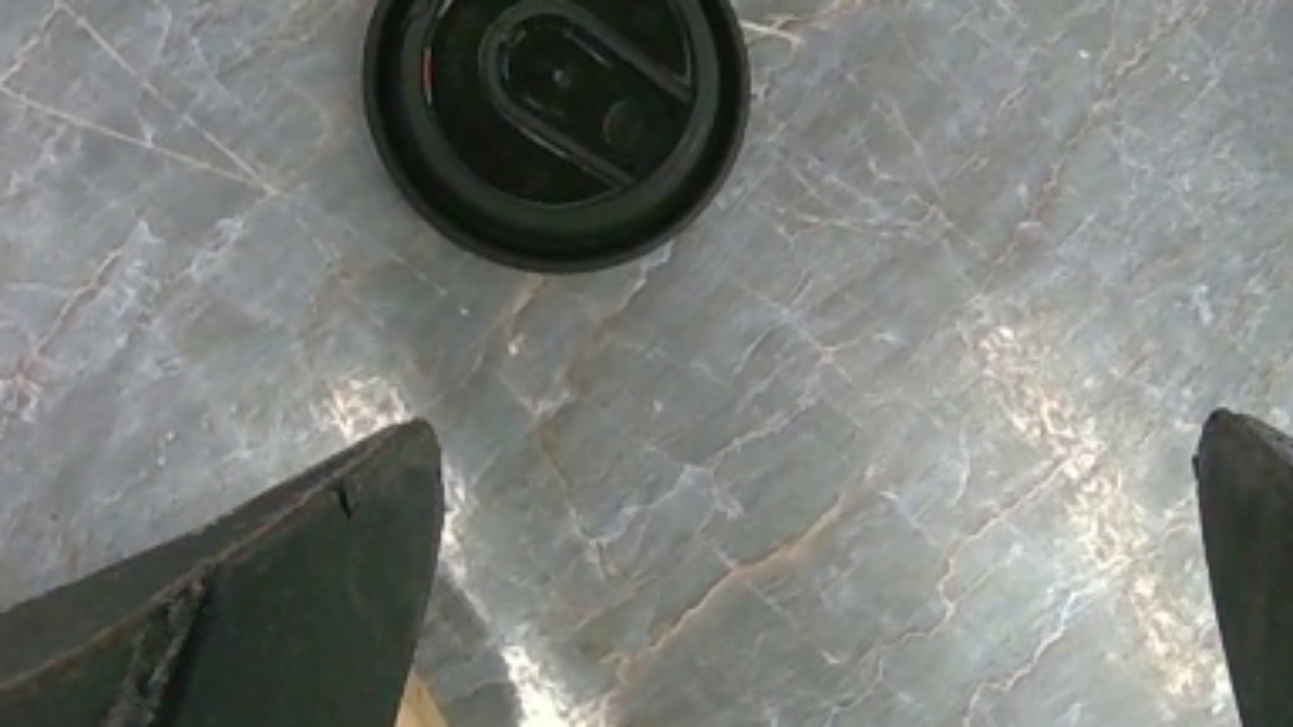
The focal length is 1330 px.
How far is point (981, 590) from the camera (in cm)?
34.3
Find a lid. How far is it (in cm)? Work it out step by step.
Pixel: (553, 58)
Edge pixels: (365, 80), (745, 80)
Apparent span = 745 - 365 = 380 px
True span ≈ 8.8 cm
Depth = focal length · true span / apparent span = 1330 · 8.8 / 380 = 30.8 cm
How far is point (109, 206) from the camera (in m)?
0.294
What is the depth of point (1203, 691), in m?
0.358
